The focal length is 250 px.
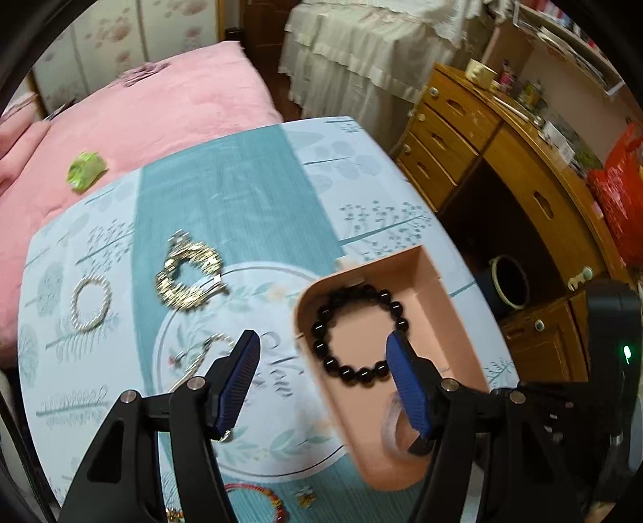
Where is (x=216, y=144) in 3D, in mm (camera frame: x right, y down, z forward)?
(-157, -194, 313)

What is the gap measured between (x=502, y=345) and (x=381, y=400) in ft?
0.545

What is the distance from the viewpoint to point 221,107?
57.0 cm

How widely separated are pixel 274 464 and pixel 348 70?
4.352ft

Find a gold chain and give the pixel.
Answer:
[188,277]

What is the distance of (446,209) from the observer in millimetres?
853

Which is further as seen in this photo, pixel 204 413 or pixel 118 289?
pixel 118 289

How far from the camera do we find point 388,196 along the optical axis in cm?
29.6

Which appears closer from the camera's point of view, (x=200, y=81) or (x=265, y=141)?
(x=265, y=141)

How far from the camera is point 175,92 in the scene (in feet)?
2.100

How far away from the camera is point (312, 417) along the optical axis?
0.597 feet

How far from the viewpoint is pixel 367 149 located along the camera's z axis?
33.6 centimetres

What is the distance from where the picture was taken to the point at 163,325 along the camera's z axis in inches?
7.85

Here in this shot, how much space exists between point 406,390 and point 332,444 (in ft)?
0.444

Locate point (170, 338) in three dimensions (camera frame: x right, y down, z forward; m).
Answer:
(-0.139, 0.061, 0.196)

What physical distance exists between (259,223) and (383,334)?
0.171 m

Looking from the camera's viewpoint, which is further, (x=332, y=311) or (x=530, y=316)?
(x=530, y=316)

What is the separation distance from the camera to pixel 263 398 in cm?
18.5
